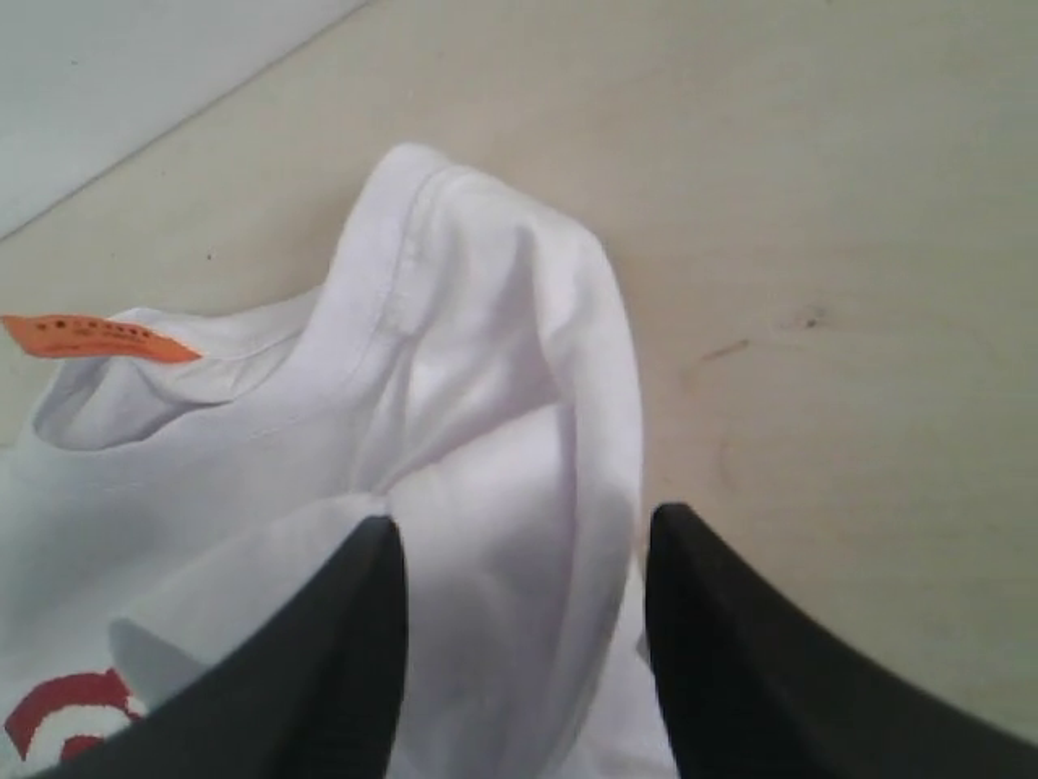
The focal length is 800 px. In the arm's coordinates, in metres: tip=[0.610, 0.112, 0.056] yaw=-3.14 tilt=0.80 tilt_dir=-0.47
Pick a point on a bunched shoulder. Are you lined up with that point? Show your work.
Bunched shoulder: at (503, 374)
Going straight down, the gripper lands at: (691, 527)
Gap right in the image ~ -0.035 m
Gap up in the image ~ 0.029 m
Image right, in the arm's axes = (cos(yaw), sin(yaw)) = (cos(-3.14), sin(-3.14)) = (-1.000, -0.002)
Image up, in the arm's axes = (-sin(yaw), cos(yaw)) = (0.002, -1.000)
Move = gap right * image right + gap up * image up = -0.035 * (-1.000, -0.002) + 0.029 * (0.002, -1.000) = (0.035, -0.029) m
Target = tip + move = (0.610, 0.112) + (0.035, -0.029) = (0.645, 0.083) m
Distance to move = sqrt(0.035**2 + (-0.029)**2) = 0.045 m
Lined up (within 0.02 m)? 0.045 >= 0.02, so no
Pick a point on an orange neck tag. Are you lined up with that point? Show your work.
Orange neck tag: at (98, 338)
Going straight down, the gripper lands at: (691, 527)
Gap right in the image ~ -0.147 m
Gap up in the image ~ 0.033 m
Image right, in the arm's axes = (cos(yaw), sin(yaw)) = (cos(-3.14), sin(-3.14)) = (-1.000, -0.002)
Image up, in the arm's axes = (-sin(yaw), cos(yaw)) = (0.002, -1.000)
Move = gap right * image right + gap up * image up = -0.147 * (-1.000, -0.002) + 0.033 * (0.002, -1.000) = (0.147, -0.033) m
Target = tip + move = (0.610, 0.112) + (0.147, -0.033) = (0.757, 0.079) m
Distance to move = sqrt(0.147**2 + (-0.033)**2) = 0.151 m
Lined up (within 0.02 m)? 0.151 >= 0.02, so no
